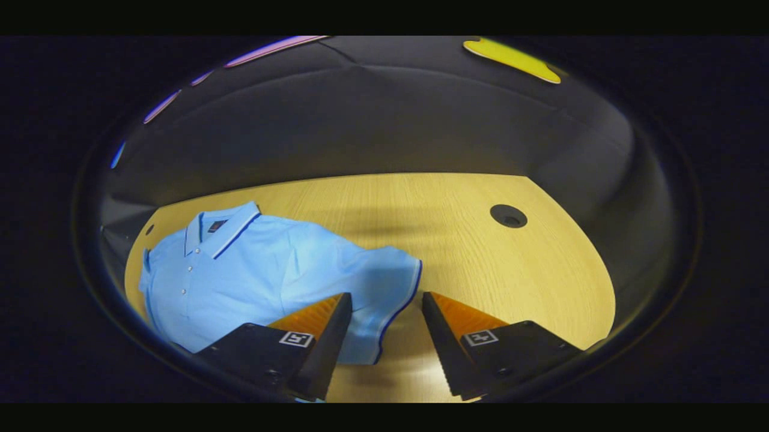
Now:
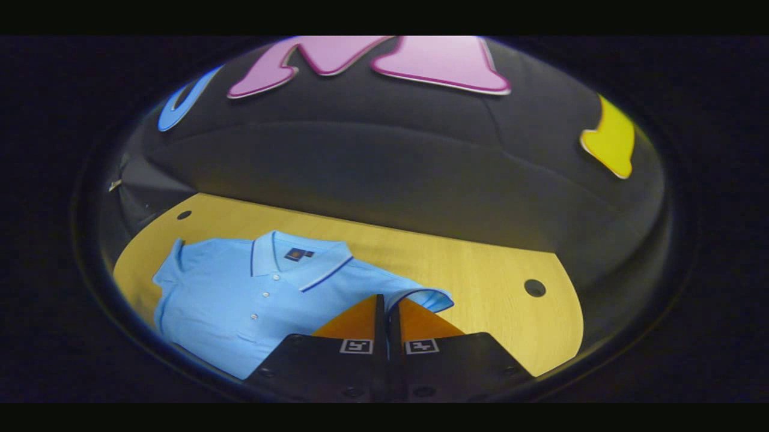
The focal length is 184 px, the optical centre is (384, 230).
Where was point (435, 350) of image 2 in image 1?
on the gripper
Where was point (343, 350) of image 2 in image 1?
on the gripper
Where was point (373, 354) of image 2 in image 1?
on the gripper
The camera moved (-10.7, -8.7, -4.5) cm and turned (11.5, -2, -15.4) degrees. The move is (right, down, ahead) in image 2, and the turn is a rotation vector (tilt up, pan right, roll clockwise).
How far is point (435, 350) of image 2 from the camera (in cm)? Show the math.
In image 1: it moves with the camera, so can't triangulate
Estimated depth ≈ 6.0 cm
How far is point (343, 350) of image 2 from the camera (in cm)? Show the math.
In image 1: it moves with the camera, so can't triangulate
Estimated depth ≈ 6.1 cm
